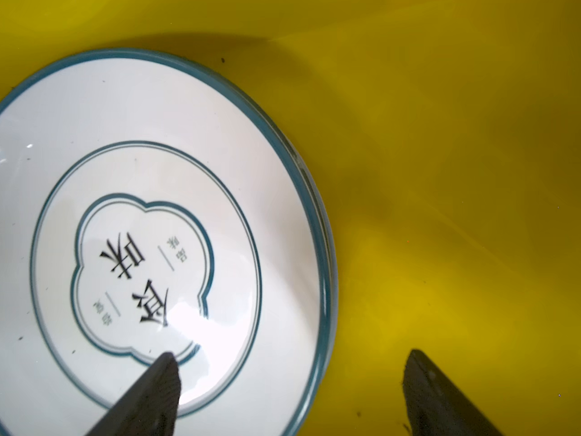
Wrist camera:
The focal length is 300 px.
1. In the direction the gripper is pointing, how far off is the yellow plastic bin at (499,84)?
8.0 cm.
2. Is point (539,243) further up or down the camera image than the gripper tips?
Up.
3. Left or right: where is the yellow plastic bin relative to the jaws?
Right.
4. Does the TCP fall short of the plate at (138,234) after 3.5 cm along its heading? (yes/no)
Yes.
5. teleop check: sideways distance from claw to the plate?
7.5 cm to the left.
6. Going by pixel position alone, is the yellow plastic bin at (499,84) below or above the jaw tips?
Above.
